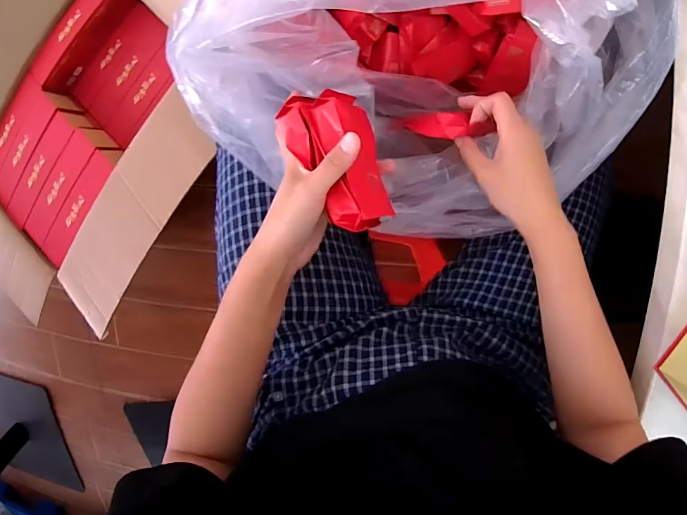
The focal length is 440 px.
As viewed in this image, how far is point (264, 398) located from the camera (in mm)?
433

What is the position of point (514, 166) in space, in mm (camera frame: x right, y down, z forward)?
(139, -74, 329)

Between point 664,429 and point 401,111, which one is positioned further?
point 401,111

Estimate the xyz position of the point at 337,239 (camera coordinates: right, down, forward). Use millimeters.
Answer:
(-7, -20, 484)

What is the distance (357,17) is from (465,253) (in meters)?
0.313

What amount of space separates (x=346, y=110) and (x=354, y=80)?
0.091 m

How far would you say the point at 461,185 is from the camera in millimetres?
420

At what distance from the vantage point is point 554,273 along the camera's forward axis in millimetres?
333

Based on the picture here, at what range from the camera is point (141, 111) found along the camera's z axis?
2.749 feet

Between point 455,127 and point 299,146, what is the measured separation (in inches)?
5.57

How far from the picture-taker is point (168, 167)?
0.679m

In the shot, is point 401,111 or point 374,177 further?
point 401,111

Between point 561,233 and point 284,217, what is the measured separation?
0.228 m

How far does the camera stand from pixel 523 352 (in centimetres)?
43.4

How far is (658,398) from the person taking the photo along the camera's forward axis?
33.2 cm

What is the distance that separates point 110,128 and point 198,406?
728 mm

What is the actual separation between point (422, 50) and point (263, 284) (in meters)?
0.329

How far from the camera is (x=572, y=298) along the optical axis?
0.329 metres

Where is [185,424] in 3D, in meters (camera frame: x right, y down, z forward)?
(-0.142, 0.144, 0.340)

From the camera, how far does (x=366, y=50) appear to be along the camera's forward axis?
483 mm
